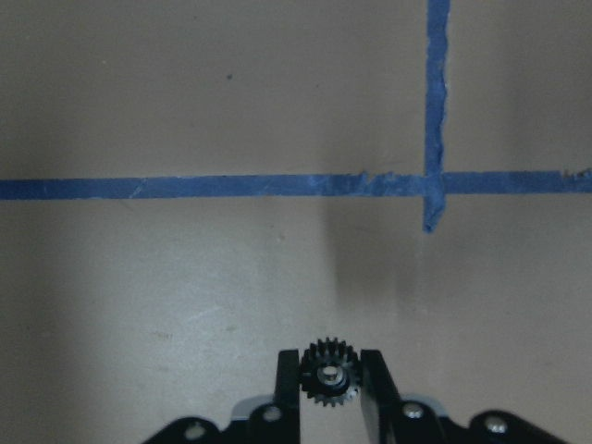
The distance separating the bearing gear at [329, 364] from the fingertips is 0.8 centimeters.
